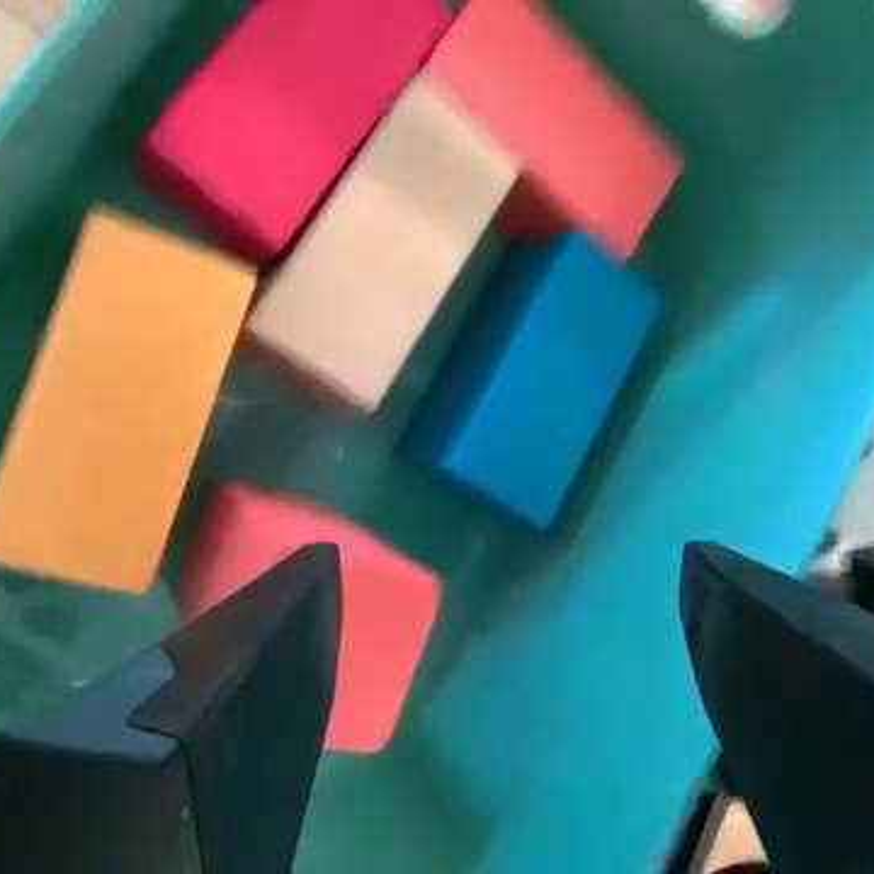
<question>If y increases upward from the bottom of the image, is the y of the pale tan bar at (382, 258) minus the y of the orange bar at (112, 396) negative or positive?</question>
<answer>positive</answer>
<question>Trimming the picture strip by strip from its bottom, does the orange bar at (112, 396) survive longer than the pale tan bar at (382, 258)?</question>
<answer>no</answer>
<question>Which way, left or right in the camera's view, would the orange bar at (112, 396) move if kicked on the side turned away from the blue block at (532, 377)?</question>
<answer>right</answer>
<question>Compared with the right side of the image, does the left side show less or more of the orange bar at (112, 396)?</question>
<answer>more</answer>
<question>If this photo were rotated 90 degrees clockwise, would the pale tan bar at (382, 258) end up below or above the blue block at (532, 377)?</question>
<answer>above</answer>
